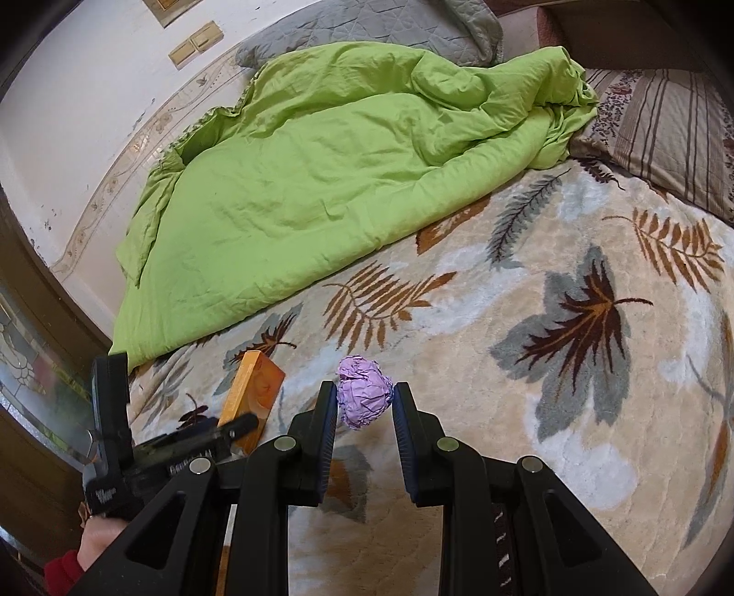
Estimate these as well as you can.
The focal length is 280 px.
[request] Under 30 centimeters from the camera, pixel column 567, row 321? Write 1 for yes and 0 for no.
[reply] 1
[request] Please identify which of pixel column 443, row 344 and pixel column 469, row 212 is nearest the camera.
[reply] pixel column 443, row 344
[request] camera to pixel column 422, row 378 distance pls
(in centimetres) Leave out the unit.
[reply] 21.9
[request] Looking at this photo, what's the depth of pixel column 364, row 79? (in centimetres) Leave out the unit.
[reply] 41.1
